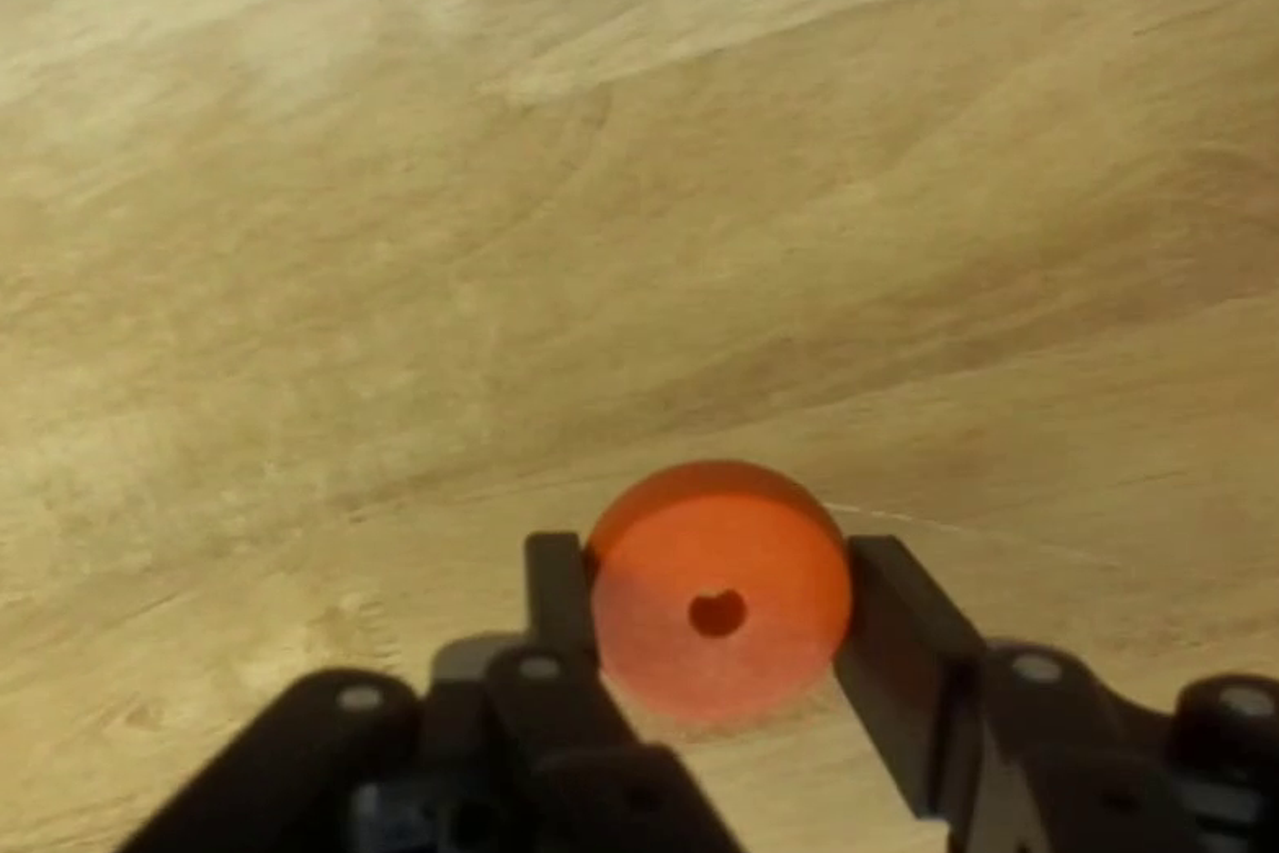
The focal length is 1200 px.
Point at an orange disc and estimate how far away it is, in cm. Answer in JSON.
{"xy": [719, 548], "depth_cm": 15.8}
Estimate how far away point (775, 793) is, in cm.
28.7
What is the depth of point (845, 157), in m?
0.242
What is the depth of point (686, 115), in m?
0.241
